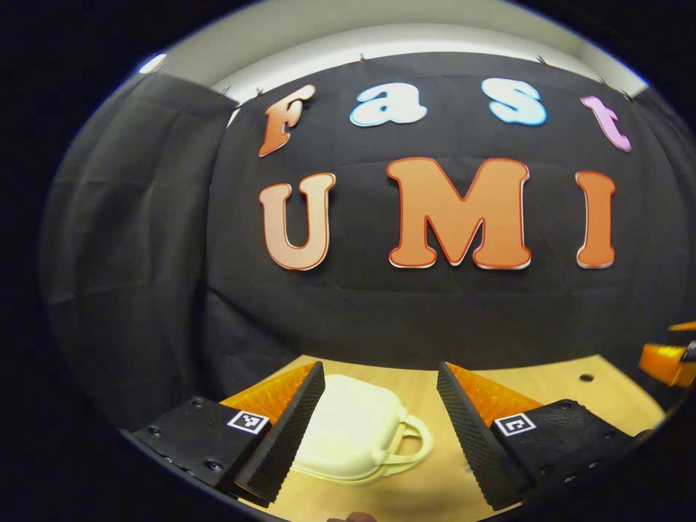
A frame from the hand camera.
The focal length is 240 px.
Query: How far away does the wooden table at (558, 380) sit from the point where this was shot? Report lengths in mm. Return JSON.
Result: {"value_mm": 348}
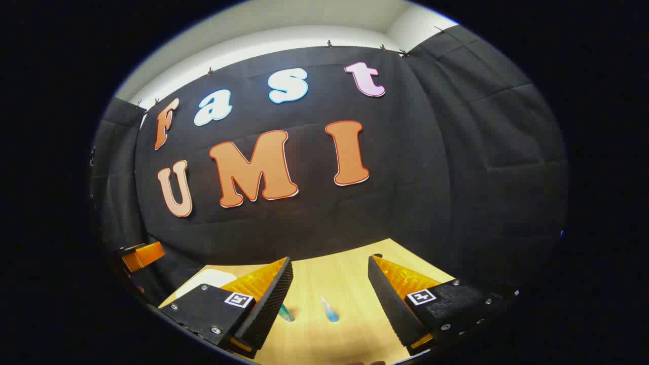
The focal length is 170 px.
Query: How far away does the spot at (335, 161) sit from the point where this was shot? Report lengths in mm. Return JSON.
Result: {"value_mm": 679}
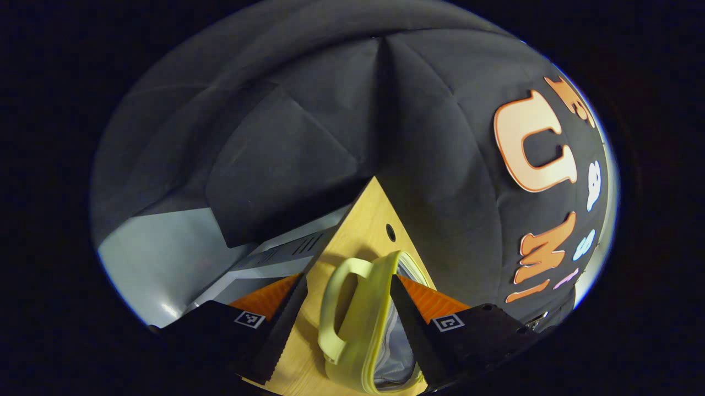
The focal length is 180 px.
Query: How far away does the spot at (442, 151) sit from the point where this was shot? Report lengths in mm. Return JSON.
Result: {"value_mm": 394}
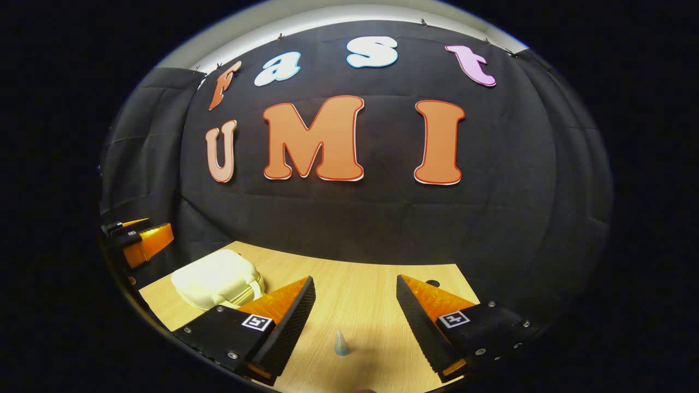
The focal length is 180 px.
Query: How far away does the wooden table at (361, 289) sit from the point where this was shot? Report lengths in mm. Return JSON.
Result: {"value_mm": 508}
